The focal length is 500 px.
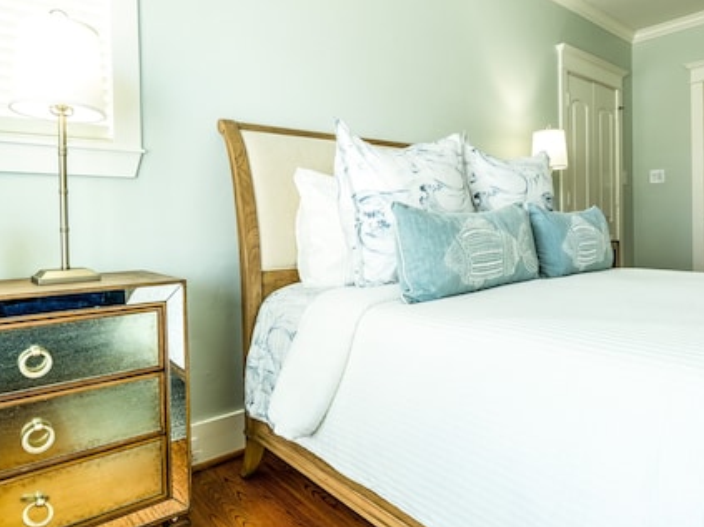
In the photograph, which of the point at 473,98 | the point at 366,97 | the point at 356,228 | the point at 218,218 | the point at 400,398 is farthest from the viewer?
the point at 473,98

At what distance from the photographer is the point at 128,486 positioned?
1253 mm

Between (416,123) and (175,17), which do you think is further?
(416,123)

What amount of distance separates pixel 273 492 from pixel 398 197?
1.03 m

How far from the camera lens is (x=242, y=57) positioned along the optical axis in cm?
189

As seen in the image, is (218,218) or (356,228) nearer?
(356,228)

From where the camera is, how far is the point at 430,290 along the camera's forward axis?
4.27 feet

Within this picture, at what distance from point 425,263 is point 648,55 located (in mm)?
4056

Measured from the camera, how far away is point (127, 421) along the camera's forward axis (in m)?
1.24

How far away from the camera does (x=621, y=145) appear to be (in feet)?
13.4

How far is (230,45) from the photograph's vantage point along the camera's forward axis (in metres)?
1.86

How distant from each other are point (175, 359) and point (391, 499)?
0.63m

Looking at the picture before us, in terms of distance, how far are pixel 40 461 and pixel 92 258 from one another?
0.66m

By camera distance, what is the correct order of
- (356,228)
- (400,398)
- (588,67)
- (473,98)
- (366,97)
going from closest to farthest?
(400,398), (356,228), (366,97), (473,98), (588,67)

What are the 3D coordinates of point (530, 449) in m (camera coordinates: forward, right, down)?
(0.85, 0.30, 0.31)

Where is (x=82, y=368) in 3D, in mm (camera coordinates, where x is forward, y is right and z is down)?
(1166, -610, 234)

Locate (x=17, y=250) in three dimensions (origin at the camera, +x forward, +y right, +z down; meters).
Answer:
(1.47, -0.96, -0.04)

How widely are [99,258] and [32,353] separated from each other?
0.57 m

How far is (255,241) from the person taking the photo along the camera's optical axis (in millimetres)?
1757

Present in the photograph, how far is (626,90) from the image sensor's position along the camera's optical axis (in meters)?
4.16

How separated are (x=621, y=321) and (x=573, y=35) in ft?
10.7

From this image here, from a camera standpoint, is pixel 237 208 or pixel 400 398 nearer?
pixel 400 398

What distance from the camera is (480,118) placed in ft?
9.48
